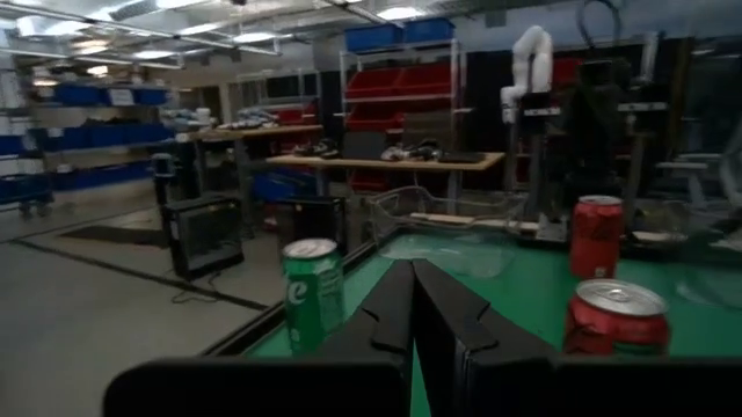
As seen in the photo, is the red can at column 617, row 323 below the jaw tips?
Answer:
yes
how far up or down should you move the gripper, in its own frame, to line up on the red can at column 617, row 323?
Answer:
down by 9.9 cm
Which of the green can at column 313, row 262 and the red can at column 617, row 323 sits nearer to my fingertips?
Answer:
closer: the red can
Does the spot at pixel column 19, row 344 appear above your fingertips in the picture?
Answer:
no
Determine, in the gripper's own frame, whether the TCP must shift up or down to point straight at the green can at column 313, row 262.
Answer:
down
